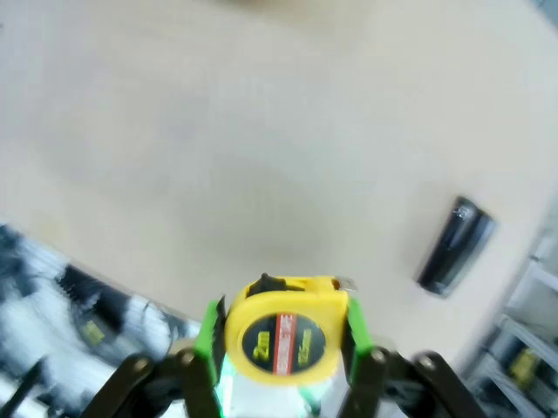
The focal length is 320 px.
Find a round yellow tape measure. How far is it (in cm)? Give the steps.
Location: (285, 321)
Endpoints: (225, 328), (342, 331)
Span in the image = √((342 - 225)² + (331 - 328)²) = 117 px
True span ≈ 5.3 cm
Depth = focal length × true span / span in the image = 320 × 5.3 / 117 = 14.5 cm
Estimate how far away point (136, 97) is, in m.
0.28
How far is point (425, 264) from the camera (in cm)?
35.3
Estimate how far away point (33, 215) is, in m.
0.31
